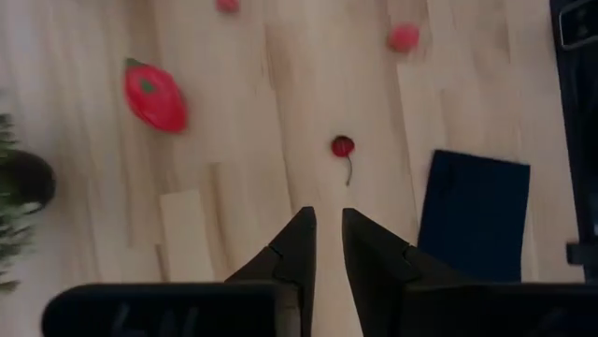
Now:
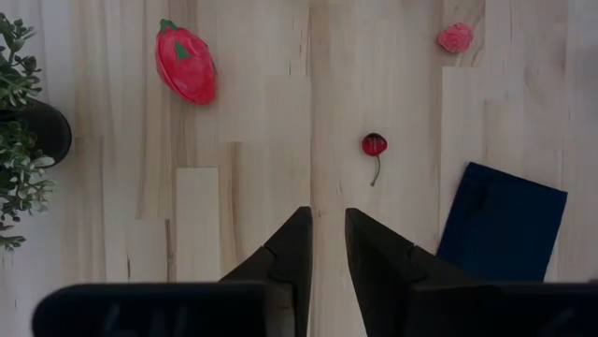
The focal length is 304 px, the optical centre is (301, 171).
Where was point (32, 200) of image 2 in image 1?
[20, 245]
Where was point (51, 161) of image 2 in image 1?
[36, 206]
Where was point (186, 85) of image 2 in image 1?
[157, 116]
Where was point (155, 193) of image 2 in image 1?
[142, 221]
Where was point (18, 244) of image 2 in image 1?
[15, 287]
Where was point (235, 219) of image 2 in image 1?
[222, 235]
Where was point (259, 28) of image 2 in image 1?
[219, 53]
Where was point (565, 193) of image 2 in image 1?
[528, 166]
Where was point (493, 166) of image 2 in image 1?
[458, 150]
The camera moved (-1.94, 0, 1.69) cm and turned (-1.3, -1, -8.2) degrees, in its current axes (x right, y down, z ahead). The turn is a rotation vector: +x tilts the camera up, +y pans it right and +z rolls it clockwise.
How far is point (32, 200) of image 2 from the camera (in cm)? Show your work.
In image 1: (20, 245)
Lens distortion: small
Without the rotation = (20, 245) rotated by (1.3, 1, 8.2) degrees = (24, 197)
Disparity in x = 24 - 32 = -8 px, too small to triangulate
Estimated depth ~ 18.2 cm
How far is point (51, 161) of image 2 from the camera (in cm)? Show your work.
In image 1: (36, 206)
Lens distortion: small
Without the rotation = (36, 206) rotated by (1.3, 1, 8.2) degrees = (44, 161)
Disparity in x = 44 - 51 = -7 px, too small to triangulate
Estimated depth ~ 18.2 cm
